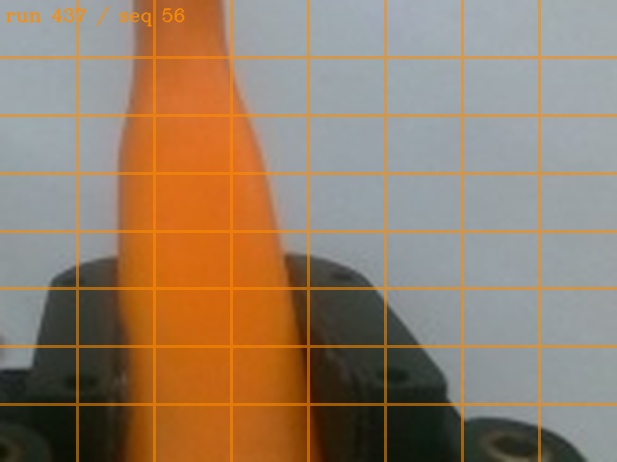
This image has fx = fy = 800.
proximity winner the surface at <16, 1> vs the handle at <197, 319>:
the handle at <197, 319>
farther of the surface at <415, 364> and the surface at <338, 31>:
the surface at <338, 31>
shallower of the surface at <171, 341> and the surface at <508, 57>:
the surface at <171, 341>
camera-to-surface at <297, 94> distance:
242 mm
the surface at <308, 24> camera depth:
269 mm
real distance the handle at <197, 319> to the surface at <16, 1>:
192 mm
